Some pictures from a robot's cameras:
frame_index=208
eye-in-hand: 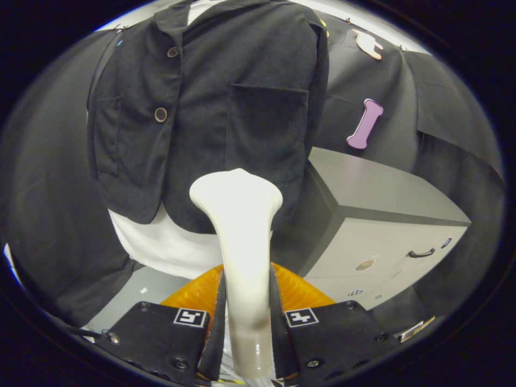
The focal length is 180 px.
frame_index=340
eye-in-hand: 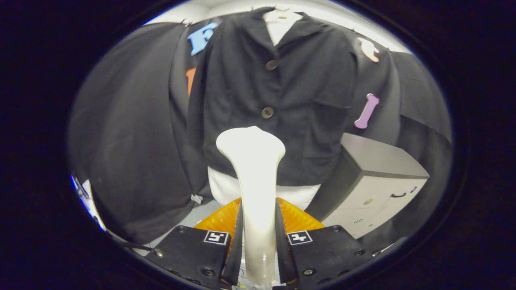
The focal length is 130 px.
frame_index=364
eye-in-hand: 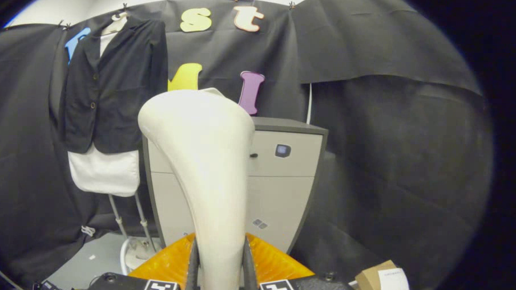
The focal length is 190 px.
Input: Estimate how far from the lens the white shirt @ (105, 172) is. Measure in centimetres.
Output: 46.2
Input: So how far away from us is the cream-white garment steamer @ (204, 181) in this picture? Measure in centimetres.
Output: 12.3
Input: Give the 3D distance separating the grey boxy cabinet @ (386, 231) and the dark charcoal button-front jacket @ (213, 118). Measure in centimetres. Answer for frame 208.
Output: 27.7
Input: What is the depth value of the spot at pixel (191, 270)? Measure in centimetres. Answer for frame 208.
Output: 31.2
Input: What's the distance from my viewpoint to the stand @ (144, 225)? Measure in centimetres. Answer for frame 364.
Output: 68.8
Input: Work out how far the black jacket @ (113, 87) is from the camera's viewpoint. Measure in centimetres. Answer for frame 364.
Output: 44.3
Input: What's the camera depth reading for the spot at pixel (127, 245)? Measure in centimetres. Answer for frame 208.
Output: 28.4
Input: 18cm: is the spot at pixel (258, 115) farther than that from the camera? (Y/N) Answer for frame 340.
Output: Y
